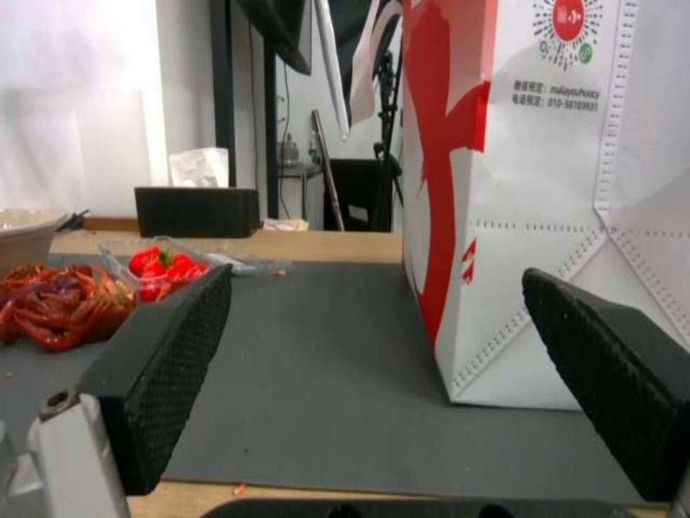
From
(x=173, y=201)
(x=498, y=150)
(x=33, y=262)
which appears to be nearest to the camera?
(x=498, y=150)

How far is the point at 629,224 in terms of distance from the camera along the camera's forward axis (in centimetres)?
22.6

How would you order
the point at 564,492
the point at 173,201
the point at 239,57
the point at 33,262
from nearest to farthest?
the point at 564,492, the point at 33,262, the point at 173,201, the point at 239,57

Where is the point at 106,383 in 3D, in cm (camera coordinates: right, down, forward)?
(-5.1, 2.0, 7.3)

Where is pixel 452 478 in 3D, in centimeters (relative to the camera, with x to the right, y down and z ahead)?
(6.0, 9.2, 19.1)

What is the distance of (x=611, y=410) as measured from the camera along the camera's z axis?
8.4cm

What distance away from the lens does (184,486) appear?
18.8 cm

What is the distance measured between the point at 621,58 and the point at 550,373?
0.16m

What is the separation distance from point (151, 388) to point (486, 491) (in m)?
0.18

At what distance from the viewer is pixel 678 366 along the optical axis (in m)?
0.07

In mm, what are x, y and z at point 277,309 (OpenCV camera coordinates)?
(-79, 46, 403)

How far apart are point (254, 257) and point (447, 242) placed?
42.9 cm

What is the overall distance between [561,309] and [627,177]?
177mm

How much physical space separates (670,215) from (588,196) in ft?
0.17

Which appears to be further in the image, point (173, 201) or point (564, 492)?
point (173, 201)

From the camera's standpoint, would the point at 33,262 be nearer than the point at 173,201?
Yes

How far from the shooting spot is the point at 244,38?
3.410 feet

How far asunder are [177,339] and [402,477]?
0.493 feet

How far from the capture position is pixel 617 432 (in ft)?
0.27

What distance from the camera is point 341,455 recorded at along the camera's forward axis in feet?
0.68

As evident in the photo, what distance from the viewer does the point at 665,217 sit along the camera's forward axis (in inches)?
8.76

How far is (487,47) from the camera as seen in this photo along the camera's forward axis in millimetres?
207
